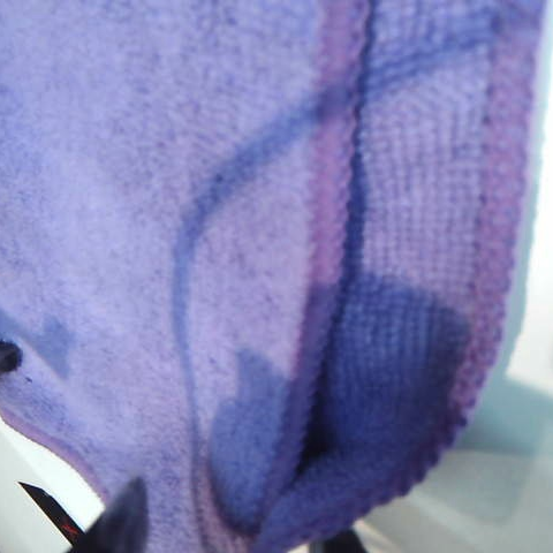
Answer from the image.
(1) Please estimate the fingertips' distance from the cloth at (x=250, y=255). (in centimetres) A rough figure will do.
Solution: 4
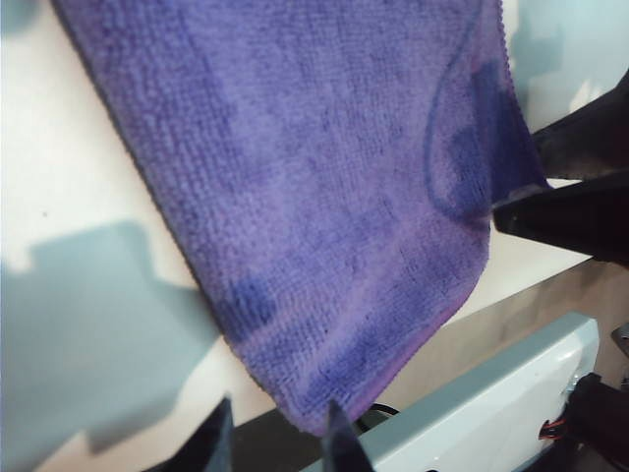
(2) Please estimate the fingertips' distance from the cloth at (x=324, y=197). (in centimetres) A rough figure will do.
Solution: 7
